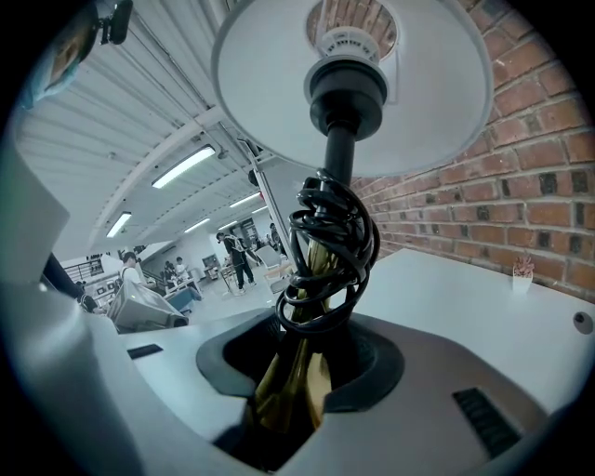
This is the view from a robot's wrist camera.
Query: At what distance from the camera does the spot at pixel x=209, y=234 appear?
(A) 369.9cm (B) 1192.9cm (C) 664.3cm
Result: A
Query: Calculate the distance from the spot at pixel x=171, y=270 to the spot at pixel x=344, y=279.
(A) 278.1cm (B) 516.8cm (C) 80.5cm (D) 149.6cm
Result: B
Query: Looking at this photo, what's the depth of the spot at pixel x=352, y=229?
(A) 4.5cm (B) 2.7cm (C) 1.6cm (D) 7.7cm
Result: D
